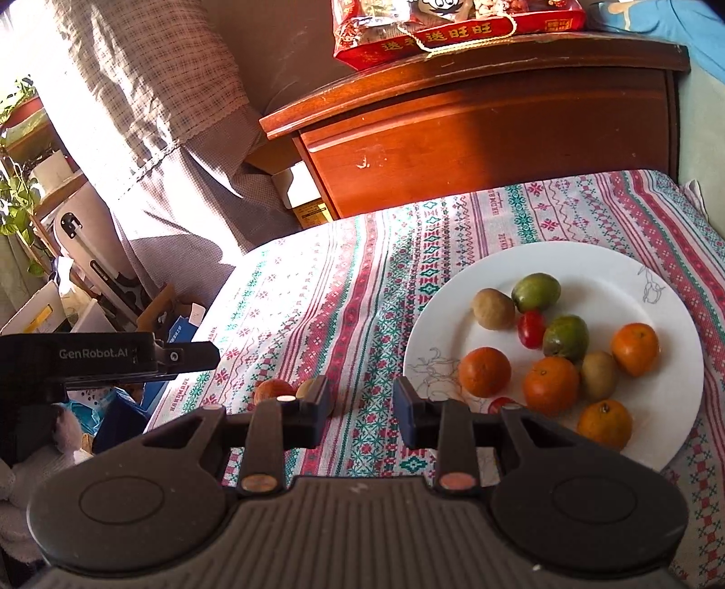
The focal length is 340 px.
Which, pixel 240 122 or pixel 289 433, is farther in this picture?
pixel 240 122

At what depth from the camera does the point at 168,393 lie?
0.31m

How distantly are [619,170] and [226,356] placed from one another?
470 mm

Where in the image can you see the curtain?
(90, 91)

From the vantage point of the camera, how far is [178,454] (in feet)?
0.20

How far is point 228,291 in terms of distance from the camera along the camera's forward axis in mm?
412

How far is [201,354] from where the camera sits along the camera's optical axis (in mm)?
169

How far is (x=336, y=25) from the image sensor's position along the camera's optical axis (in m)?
0.42

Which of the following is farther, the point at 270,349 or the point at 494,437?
the point at 270,349

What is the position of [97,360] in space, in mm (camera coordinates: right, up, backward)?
(-117, -25, -116)

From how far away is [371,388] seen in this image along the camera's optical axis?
23.4 cm

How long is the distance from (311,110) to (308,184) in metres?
0.23

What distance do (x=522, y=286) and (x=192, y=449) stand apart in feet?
0.69

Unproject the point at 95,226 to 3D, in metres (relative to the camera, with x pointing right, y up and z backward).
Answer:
(-0.616, 0.185, -0.598)

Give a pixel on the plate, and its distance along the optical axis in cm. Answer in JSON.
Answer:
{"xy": [589, 272], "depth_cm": 21.2}

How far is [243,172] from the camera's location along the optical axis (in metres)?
0.54

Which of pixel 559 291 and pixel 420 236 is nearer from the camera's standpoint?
pixel 559 291

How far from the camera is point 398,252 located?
332 mm

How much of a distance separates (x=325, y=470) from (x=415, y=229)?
0.26 metres
